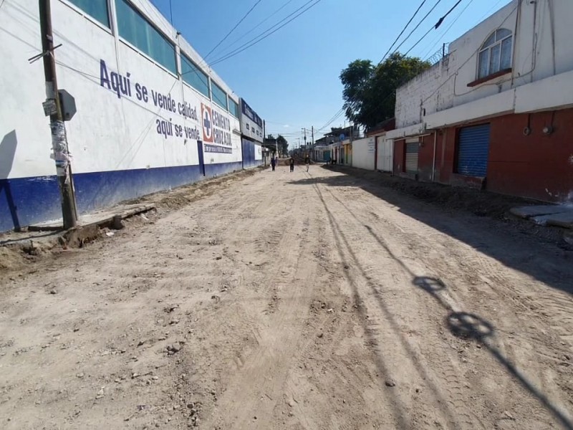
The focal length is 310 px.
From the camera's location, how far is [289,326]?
313 centimetres

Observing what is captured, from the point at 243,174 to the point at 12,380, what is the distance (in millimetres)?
26276

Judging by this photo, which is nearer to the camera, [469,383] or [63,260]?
[469,383]

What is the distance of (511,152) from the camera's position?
31.8ft

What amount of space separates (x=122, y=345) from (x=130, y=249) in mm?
3397

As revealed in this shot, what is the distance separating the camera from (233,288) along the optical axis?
13.3 feet

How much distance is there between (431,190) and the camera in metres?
12.7

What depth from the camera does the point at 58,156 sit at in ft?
19.7

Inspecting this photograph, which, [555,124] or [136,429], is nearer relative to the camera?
[136,429]

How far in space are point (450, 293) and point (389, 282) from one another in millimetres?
715

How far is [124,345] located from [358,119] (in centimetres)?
3704

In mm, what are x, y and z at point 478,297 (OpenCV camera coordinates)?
(2282, 973, 3629)

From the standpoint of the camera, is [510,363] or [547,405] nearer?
[547,405]

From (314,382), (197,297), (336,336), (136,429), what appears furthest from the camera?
(197,297)

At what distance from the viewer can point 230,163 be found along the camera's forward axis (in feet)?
91.6

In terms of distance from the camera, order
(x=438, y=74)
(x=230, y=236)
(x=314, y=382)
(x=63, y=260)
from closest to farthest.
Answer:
(x=314, y=382) < (x=63, y=260) < (x=230, y=236) < (x=438, y=74)

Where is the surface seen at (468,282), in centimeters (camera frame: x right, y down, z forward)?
(240, 88, 404)

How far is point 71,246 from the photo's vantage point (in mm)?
5996

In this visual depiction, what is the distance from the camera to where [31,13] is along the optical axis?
6.48 meters

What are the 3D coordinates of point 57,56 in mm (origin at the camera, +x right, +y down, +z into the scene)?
(-5464, -3788, 7301)

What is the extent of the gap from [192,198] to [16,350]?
405 inches

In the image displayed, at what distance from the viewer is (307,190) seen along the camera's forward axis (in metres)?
15.0

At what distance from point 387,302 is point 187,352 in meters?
2.22
